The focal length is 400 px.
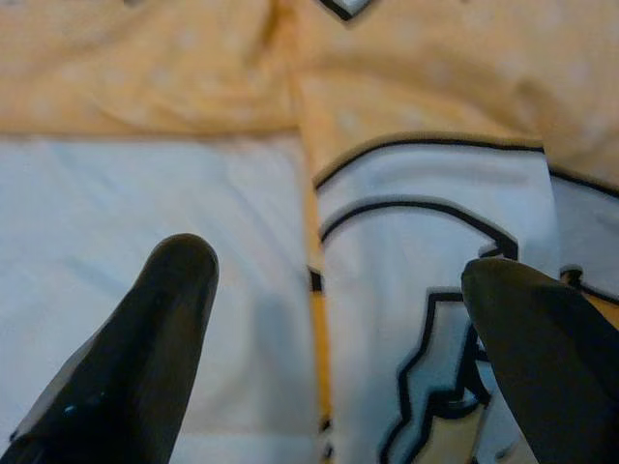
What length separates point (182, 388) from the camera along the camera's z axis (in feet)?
0.254

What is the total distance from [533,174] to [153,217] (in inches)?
6.82

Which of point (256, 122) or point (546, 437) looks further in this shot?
point (256, 122)

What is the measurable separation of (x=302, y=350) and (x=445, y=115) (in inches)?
4.75

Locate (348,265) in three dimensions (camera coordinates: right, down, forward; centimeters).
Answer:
(1.5, 1.4, 16.4)

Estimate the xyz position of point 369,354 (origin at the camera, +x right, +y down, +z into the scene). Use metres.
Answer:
(0.022, 0.047, 0.150)

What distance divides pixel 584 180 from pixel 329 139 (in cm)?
11.7

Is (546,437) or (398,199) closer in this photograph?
(546,437)

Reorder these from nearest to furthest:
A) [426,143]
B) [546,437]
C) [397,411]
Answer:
1. [546,437]
2. [397,411]
3. [426,143]

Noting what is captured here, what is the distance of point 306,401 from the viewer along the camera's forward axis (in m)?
0.151

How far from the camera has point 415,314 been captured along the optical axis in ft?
0.503

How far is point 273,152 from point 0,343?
0.142 meters

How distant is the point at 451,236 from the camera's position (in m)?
0.163

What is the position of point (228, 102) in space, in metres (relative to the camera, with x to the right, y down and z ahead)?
(-0.043, -0.066, 0.201)

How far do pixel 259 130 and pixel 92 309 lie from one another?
0.112m

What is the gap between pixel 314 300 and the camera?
16.4 cm

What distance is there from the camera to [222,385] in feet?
0.505

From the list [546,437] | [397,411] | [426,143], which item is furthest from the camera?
[426,143]

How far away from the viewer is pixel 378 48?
0.185 meters

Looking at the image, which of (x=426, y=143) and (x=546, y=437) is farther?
(x=426, y=143)

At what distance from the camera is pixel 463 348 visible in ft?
0.501

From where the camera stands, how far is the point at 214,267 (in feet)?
0.317
